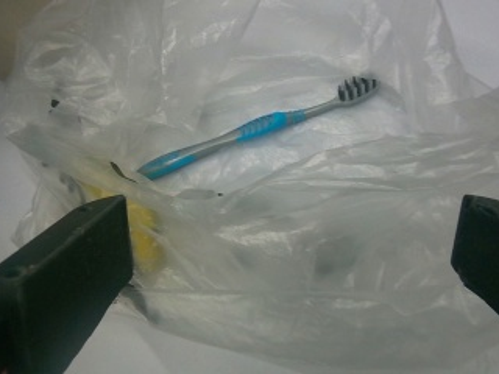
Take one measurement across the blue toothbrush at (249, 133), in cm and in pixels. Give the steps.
Real size ≈ 17.6 cm
Opposite edges: (146, 176), (377, 81)
Size in pixels = √((377 - 146)² + (176 - 81)²) = 250 px
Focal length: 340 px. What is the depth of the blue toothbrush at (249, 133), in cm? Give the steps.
Distance from the camera = focal length · real size / size in pixels = 340 · 17.6 / 250 = 23.9 cm
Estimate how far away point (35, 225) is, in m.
0.25
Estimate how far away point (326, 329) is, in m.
0.18
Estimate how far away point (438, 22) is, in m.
0.25
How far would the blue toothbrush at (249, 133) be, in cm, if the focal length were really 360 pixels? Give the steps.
Distance from the camera = focal length · real size / size in pixels = 360 · 17.6 / 250 = 25.3 cm
